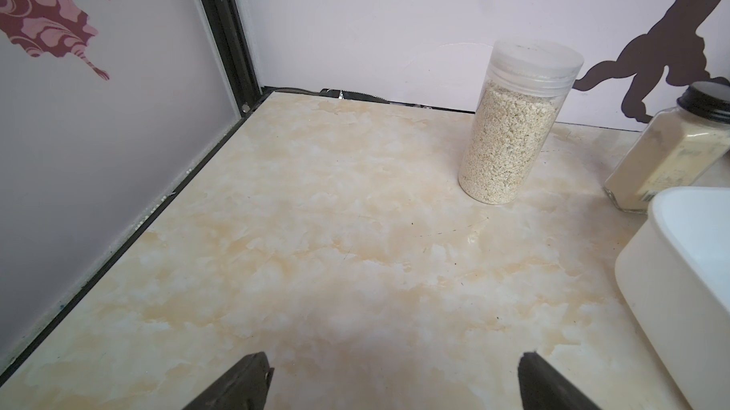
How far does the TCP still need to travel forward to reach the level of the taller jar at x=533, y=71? ~0.149 m
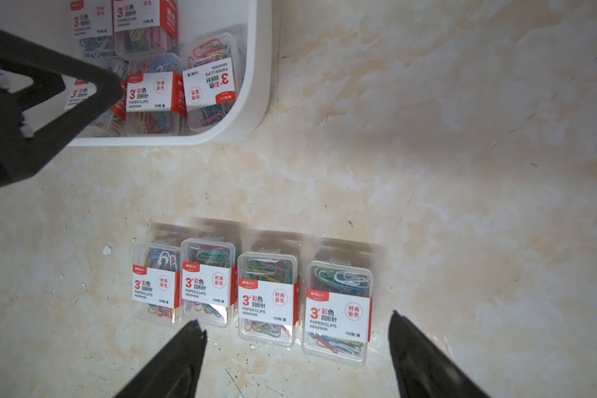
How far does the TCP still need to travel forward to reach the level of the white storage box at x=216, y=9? ~0.223 m
